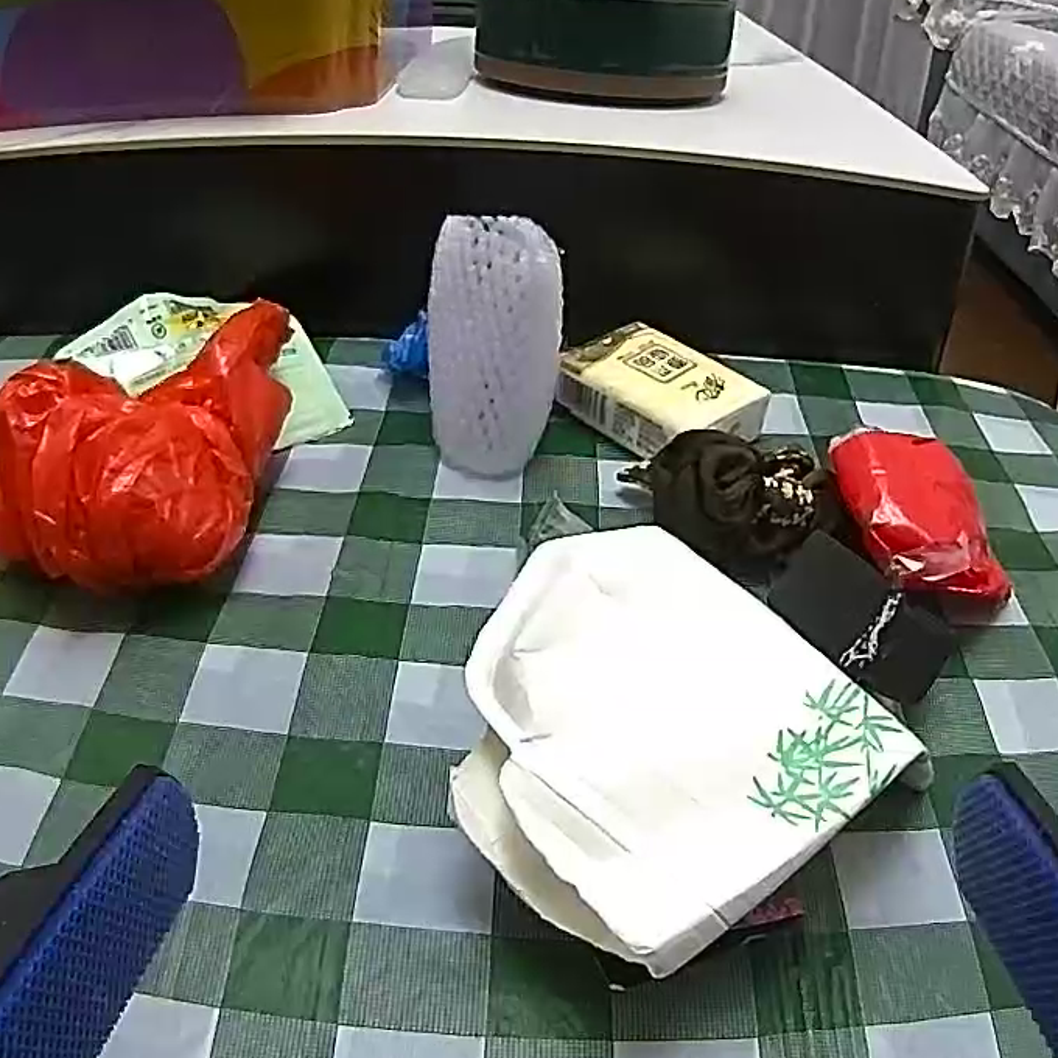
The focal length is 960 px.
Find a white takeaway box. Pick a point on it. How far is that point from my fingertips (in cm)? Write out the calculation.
Where the fingertips would meet: pixel (578, 752), depth ≈ 13.1 cm
White takeaway box: pixel (674, 735), depth ≈ 19.0 cm
Ahead = object depth - fingertip depth = 19.0 - 13.1 = 5.9 cm
Right of the fingertips ≈ 1.9 cm
Down from the fingertips ≈ 1.2 cm
Total distance = sqrt(ahead^2 + right^2 + down^2) = sqrt(5.9^2 + 1.9^2 + 1.2^2) = 6.3 cm
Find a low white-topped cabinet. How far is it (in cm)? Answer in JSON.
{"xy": [409, 151], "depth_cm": 39.2}
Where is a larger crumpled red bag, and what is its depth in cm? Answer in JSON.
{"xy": [122, 462], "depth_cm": 25.7}
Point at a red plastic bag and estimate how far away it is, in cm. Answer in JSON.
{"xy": [923, 517], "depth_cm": 29.1}
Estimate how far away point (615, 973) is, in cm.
20.0
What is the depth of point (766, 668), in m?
0.199
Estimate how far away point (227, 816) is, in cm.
22.6
